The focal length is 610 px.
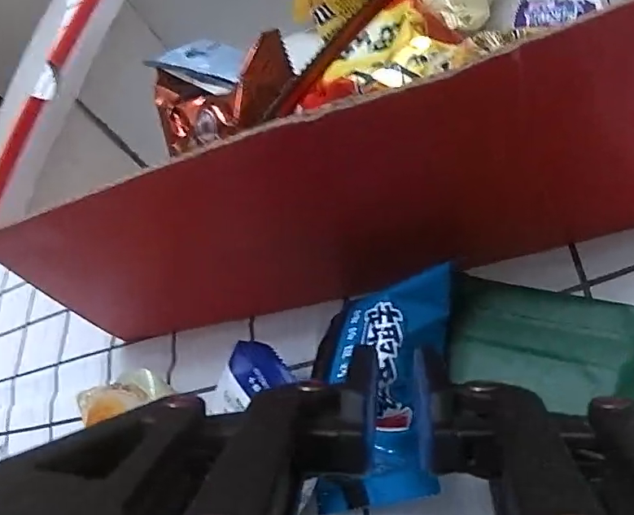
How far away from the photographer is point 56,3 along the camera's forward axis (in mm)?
775

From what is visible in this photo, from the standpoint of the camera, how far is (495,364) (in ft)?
0.649

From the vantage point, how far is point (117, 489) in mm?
69

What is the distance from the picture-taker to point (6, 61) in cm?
122.4

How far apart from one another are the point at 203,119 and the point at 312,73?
0.054 meters

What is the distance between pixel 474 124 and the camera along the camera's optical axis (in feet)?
0.514

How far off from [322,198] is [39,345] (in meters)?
0.260

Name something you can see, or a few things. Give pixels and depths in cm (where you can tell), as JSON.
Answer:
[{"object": "blue packet", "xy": [394, 354]}, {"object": "green pouch", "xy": [563, 348], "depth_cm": 18.7}, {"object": "box", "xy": [409, 199], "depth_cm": 19.0}]

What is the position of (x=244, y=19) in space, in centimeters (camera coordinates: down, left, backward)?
(-15.5, 5.1, -37.6)

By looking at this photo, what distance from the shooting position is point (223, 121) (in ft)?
0.857

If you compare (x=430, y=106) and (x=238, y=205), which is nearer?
(x=430, y=106)

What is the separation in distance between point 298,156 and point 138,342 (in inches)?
7.20

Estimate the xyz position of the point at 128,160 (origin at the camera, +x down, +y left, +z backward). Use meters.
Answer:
(-0.055, 0.112, -0.343)

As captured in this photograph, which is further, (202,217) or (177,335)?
(177,335)

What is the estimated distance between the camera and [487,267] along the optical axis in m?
0.229

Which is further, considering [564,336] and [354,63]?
[354,63]

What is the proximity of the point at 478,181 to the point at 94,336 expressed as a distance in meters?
0.248

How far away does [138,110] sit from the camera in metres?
0.358
